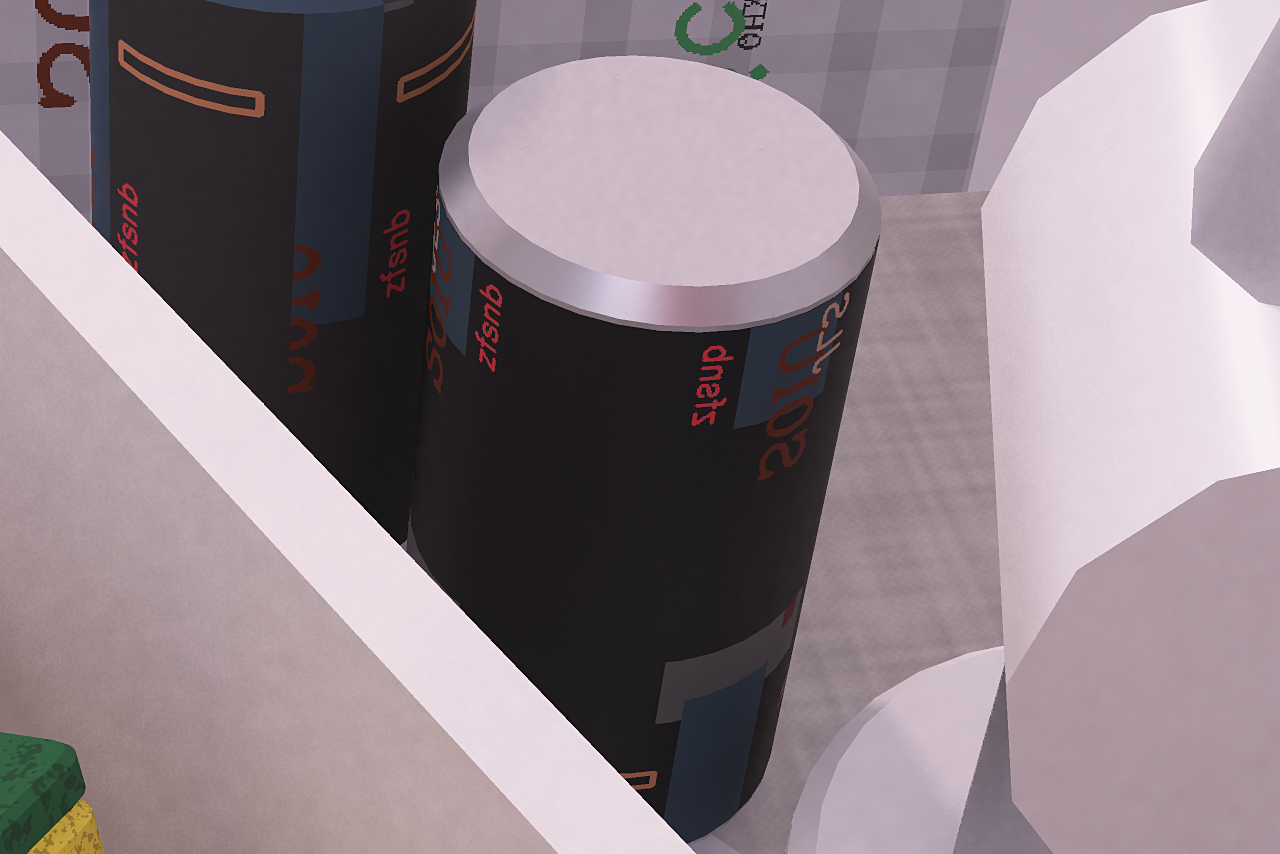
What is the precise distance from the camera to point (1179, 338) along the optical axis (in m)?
0.34

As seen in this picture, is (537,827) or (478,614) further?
(478,614)

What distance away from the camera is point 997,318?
15.29 inches

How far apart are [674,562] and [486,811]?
0.17 metres

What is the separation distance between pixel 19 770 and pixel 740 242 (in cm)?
15.4

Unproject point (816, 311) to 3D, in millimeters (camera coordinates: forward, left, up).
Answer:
(402, -25, 16)

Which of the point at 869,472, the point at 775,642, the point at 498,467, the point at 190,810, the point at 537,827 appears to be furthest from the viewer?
the point at 869,472

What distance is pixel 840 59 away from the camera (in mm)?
703

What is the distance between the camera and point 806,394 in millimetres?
413

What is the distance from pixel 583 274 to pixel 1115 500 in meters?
0.10

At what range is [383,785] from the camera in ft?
0.90

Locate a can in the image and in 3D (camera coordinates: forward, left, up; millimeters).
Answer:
(641, 402), at (401, 0, 3)

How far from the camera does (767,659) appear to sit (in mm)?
453

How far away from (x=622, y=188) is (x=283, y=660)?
0.471 feet

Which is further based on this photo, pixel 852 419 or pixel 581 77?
pixel 852 419

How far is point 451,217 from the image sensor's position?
0.41 metres

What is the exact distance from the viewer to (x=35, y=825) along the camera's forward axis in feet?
0.92

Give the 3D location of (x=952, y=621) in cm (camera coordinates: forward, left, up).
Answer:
(52.7, -5.8, -3.6)
